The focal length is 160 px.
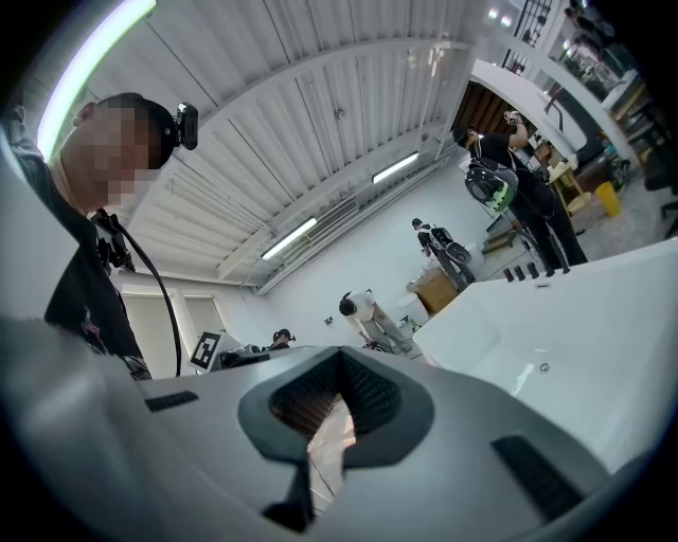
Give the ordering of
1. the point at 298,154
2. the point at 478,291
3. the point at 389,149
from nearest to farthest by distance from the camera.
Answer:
the point at 478,291, the point at 298,154, the point at 389,149

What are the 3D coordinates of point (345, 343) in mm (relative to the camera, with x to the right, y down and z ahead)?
(157, 1703, 3458)

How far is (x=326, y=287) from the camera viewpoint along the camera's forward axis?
3697mm

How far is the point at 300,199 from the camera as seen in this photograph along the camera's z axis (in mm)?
2320

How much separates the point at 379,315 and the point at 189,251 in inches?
112.61

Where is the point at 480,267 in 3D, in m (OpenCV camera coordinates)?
(2.725, -0.020, 2.532)

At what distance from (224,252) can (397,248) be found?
3431 millimetres

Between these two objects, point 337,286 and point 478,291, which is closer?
point 478,291

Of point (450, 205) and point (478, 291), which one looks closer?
point (478, 291)

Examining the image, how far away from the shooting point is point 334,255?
12.324 feet

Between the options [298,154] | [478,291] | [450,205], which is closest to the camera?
[478,291]

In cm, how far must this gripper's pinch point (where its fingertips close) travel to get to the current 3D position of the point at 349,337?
368.4

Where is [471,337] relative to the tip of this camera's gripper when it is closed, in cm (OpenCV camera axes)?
(101.9, 47.2, 86.4)

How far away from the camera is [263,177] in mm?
1652

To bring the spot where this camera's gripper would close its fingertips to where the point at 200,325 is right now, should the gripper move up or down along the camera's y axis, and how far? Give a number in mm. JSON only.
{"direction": "down", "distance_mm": 846}

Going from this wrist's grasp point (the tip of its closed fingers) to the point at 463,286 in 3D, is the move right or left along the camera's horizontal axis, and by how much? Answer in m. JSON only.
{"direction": "right", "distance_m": 2.077}

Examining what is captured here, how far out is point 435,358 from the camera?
699mm

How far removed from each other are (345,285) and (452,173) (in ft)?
13.544

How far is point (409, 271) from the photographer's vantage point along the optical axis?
134.65 inches

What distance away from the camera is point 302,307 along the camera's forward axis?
3.745 m

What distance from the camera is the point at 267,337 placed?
3133 mm

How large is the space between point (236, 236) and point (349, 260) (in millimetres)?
2344

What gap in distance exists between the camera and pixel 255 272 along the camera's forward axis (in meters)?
3.390

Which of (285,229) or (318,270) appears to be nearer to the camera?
(285,229)

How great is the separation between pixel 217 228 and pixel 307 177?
141.1cm

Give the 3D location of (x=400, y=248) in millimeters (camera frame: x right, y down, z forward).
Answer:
(1407, -457, 3518)

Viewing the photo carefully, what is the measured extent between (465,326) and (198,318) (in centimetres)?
338.3
